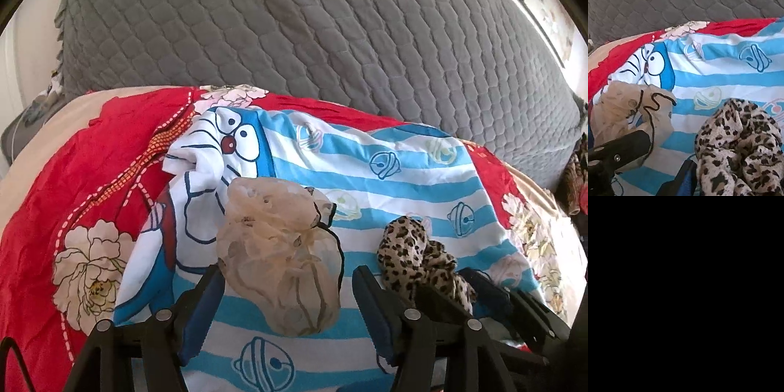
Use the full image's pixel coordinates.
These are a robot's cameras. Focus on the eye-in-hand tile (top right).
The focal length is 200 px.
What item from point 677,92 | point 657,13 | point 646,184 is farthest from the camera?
point 657,13

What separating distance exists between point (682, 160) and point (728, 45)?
0.449 ft

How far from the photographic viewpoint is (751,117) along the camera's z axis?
0.442ft

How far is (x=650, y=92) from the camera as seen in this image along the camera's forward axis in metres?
0.202

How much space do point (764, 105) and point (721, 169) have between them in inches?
3.99

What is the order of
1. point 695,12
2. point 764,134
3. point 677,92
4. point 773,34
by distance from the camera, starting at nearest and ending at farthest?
point 764,134 < point 773,34 < point 677,92 < point 695,12

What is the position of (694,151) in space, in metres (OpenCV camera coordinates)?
(0.006, 0.047, 0.167)

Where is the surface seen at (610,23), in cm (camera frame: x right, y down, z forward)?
(-27.8, -25.3, 61.5)

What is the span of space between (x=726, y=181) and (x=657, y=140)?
111mm

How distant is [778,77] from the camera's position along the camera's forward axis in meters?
0.185

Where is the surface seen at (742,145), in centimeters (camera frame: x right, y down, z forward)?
(3.5, 3.0, 11.9)

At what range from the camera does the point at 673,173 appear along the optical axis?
16.2 centimetres

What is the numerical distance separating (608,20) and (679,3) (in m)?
0.294

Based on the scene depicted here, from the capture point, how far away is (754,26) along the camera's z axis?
303 millimetres

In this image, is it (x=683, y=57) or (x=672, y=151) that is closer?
(x=672, y=151)

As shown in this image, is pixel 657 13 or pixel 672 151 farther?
pixel 657 13

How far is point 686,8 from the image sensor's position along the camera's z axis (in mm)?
471

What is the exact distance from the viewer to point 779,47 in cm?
17.6

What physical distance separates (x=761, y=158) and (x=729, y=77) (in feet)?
0.442

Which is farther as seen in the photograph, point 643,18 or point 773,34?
point 643,18

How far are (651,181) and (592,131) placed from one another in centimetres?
8.5

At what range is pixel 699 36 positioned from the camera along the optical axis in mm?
252

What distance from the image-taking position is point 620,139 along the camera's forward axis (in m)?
0.130
